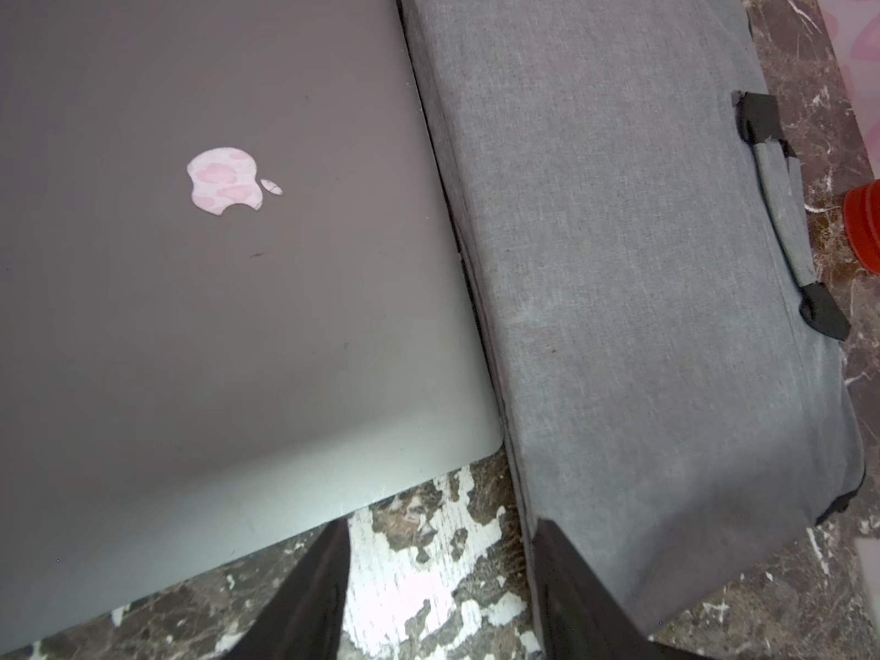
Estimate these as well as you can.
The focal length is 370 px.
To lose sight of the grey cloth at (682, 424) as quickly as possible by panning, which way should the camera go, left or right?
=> left
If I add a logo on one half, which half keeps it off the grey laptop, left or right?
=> right
